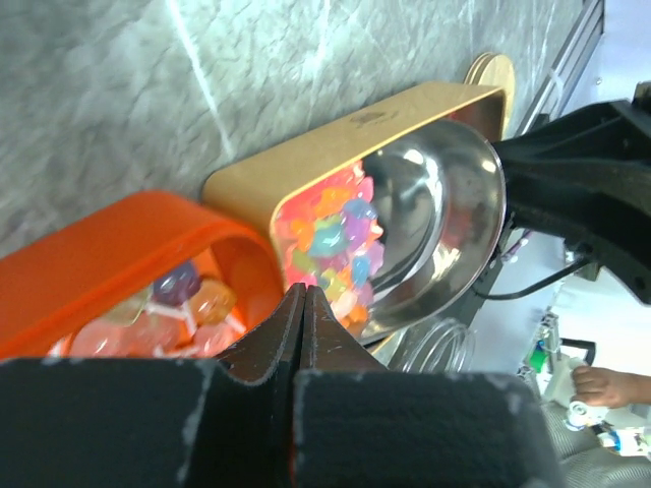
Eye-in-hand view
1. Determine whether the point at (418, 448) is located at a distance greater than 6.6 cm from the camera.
No.
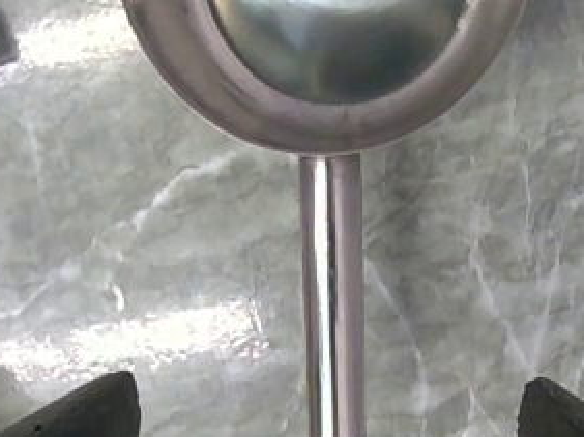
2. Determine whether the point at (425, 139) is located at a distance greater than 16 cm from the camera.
Yes.
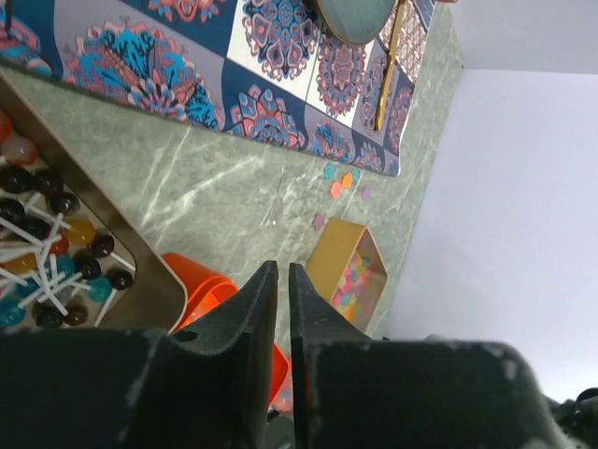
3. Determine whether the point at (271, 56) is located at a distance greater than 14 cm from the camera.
Yes.
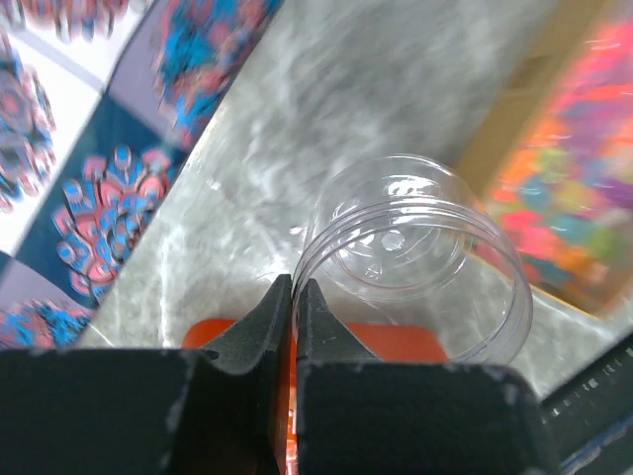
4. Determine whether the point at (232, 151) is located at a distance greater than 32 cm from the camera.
No.
